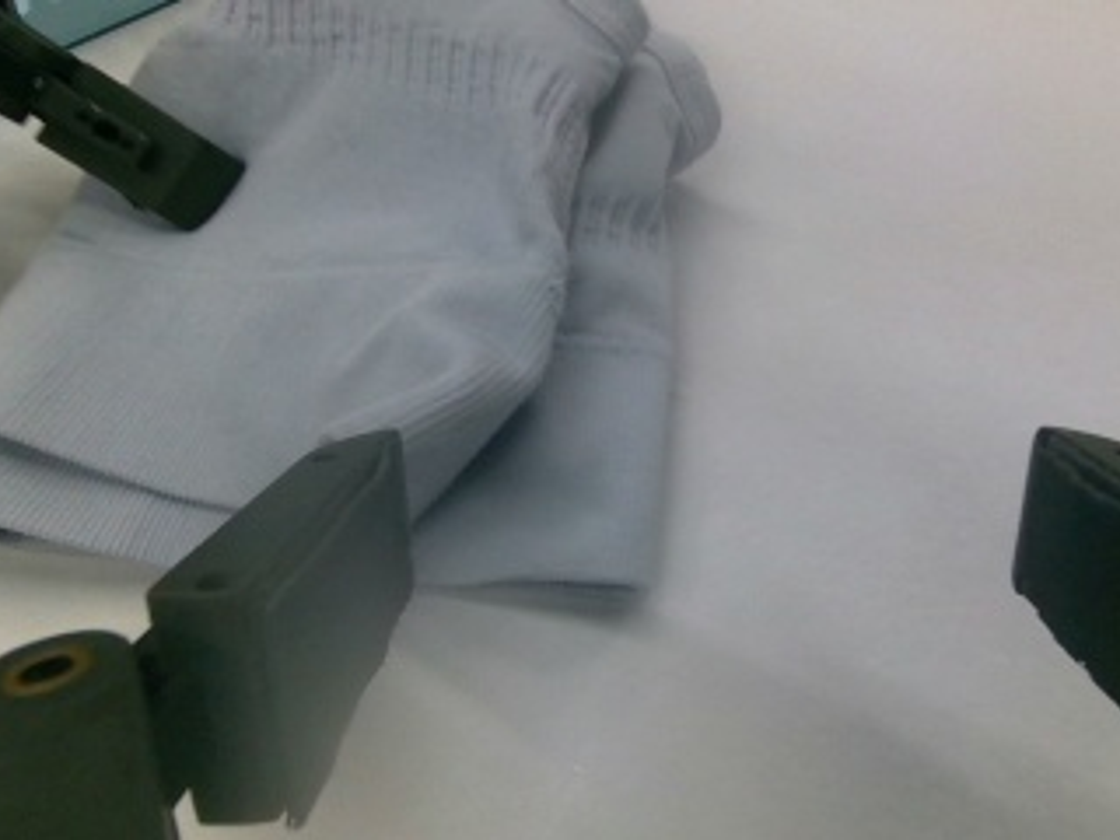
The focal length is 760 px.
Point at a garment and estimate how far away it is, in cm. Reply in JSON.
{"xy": [428, 316], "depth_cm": 15.0}
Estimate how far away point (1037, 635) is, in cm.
13.5
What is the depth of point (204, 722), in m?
0.07
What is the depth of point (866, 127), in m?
0.24
